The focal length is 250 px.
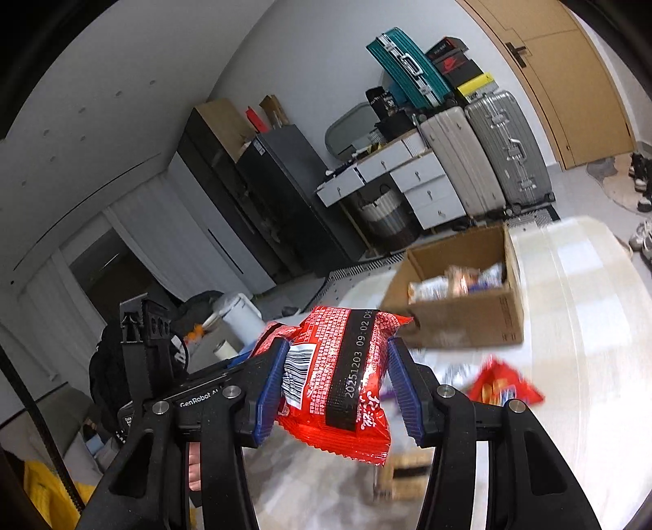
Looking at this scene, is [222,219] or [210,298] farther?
[222,219]

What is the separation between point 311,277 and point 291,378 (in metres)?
2.770

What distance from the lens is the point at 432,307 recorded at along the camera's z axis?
12.34 inches

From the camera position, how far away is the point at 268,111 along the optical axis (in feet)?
7.135

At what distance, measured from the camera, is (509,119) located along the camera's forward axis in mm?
987

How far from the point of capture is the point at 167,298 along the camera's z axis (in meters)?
3.162

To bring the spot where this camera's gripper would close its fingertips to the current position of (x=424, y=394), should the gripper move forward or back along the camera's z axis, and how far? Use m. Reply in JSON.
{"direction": "back", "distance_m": 0.055}

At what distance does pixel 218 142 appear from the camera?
221.6 centimetres

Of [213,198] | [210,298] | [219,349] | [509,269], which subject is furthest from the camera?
[213,198]

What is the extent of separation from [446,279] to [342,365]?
0.365 meters

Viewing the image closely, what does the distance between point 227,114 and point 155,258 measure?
2198 mm

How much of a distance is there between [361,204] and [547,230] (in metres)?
1.763

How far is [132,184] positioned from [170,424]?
4051 mm

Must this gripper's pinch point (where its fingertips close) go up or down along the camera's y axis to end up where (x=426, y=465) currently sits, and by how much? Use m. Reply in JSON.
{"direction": "down", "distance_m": 0.180}

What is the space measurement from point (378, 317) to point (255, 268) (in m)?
3.469

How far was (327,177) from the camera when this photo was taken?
2101 millimetres

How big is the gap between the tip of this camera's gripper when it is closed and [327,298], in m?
2.046

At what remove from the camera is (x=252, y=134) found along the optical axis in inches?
92.26

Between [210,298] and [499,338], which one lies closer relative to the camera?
[499,338]

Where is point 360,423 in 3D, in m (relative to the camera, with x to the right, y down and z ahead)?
(0.010, 0.058, 0.089)

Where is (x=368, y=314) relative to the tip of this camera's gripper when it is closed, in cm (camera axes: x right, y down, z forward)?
(1.5, -1.9, -0.3)

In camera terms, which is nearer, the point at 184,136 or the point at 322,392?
the point at 322,392

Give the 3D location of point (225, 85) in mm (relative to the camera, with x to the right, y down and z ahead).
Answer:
(-1354, -2370, 2120)

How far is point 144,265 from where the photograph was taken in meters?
2.803

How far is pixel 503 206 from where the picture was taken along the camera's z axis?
139.6 cm

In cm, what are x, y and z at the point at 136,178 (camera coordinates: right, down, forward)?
(-284.8, -145.5, 248.1)

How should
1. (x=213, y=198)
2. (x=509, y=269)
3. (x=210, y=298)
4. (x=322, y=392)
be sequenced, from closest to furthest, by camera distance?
(x=322, y=392) < (x=509, y=269) < (x=210, y=298) < (x=213, y=198)
